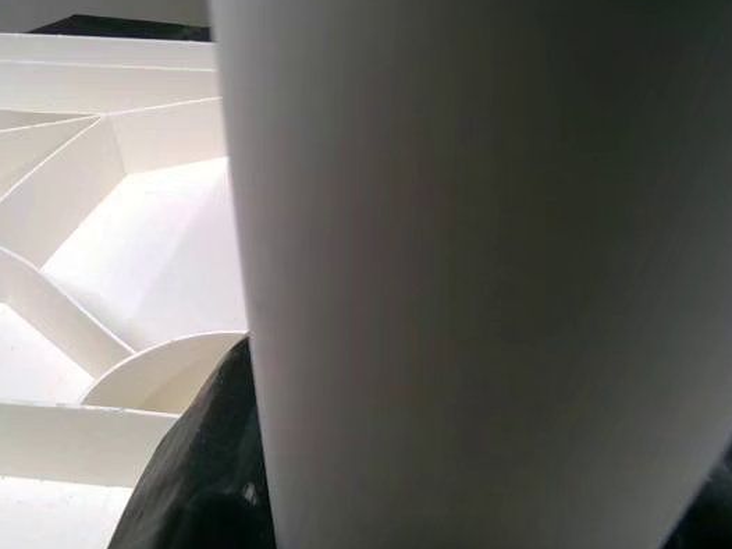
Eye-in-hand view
Q: Depth to the spot at pixel x=434, y=162, please.
A. 44 mm
B. 14 mm
C. 30 mm
D. 20 mm
A: A. 44 mm
Q: Depth to the spot at pixel x=255, y=492, please.
A. 34 mm
B. 61 mm
A: B. 61 mm
Q: Depth to the spot at pixel x=537, y=197, please.
A. 21 mm
B. 10 mm
C. 44 mm
A: C. 44 mm
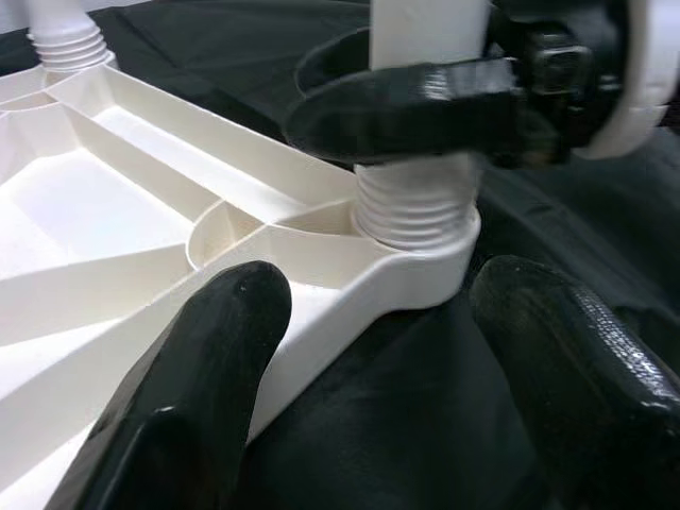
Q: Depth to the spot at pixel x=509, y=304, please.
A. 81 mm
B. 47 mm
A: A. 81 mm
Q: Depth to the spot at pixel x=534, y=281, please.
A. 78 mm
B. 35 mm
A: A. 78 mm
Q: Depth to the spot at pixel x=607, y=361, please.
A. 30 mm
B. 61 mm
C. 15 mm
A: B. 61 mm
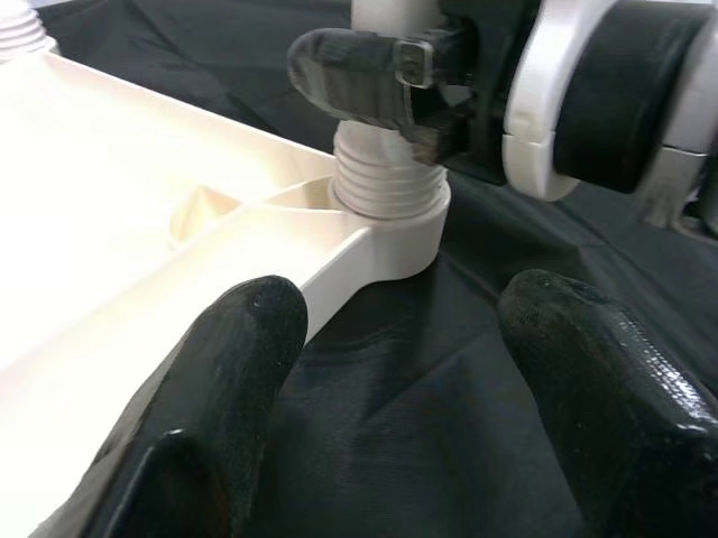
Q: Depth to the spot at pixel x=675, y=229, please.
A. 165 mm
B. 102 mm
A: B. 102 mm
Q: Depth to the spot at pixel x=272, y=349, please.
A. 42 mm
B. 78 mm
A: B. 78 mm
Q: Depth to the spot at pixel x=402, y=516, please.
A. 269 mm
B. 135 mm
C. 34 mm
D. 68 mm
A: B. 135 mm
